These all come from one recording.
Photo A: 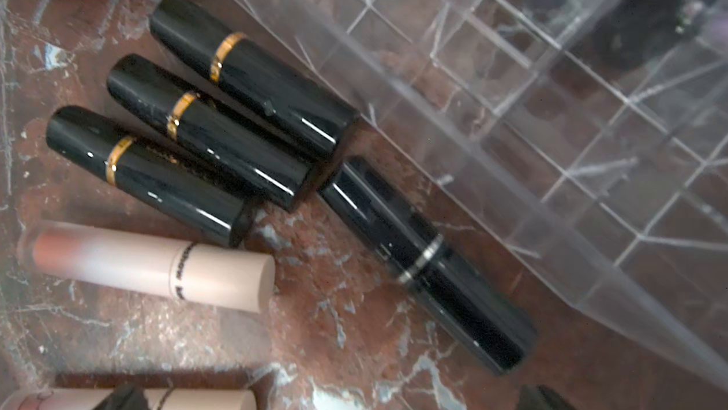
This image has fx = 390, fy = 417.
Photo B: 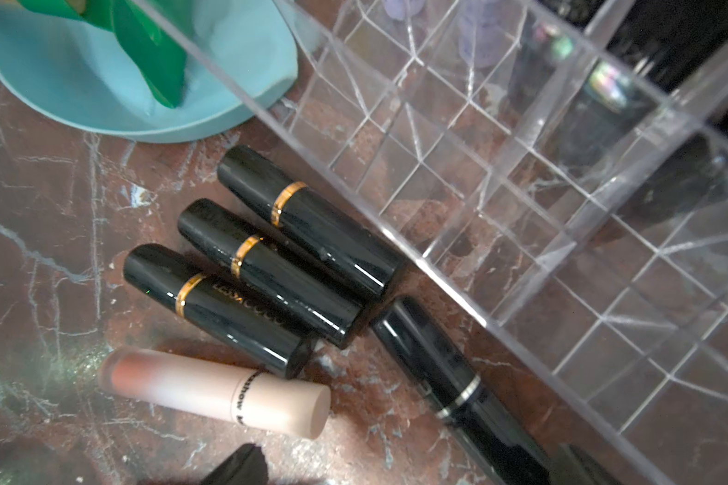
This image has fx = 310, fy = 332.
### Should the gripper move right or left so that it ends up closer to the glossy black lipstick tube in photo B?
Left.

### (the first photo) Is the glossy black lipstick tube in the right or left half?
Right.

